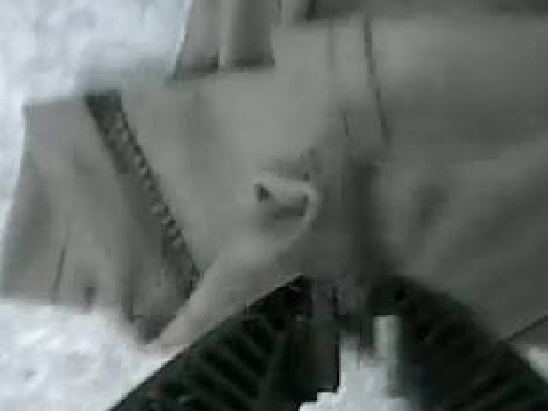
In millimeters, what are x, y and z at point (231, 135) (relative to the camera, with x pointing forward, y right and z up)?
(161, -8, 14)

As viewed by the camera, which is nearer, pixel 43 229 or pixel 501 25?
pixel 501 25

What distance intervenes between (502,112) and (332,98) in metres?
0.032

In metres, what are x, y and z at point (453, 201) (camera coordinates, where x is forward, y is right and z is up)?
(0.149, 0.034, 0.001)

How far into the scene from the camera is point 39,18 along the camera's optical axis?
0.171 m

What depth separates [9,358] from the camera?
0.678 feet

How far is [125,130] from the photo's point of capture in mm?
168

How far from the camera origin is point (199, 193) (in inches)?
6.55

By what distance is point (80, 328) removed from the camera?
201 mm

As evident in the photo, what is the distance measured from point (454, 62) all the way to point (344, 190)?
0.032 metres

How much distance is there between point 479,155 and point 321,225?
0.033 metres

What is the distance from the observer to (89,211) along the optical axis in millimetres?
172

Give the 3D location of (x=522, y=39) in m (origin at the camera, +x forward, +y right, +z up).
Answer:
(0.141, 0.045, 0.030)

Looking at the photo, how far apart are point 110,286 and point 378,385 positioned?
2.72 inches

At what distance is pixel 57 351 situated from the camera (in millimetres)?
204

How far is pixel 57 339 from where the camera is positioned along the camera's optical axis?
0.203 metres

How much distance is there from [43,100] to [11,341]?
62 mm

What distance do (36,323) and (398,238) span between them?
95 millimetres

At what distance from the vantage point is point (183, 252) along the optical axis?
173 millimetres
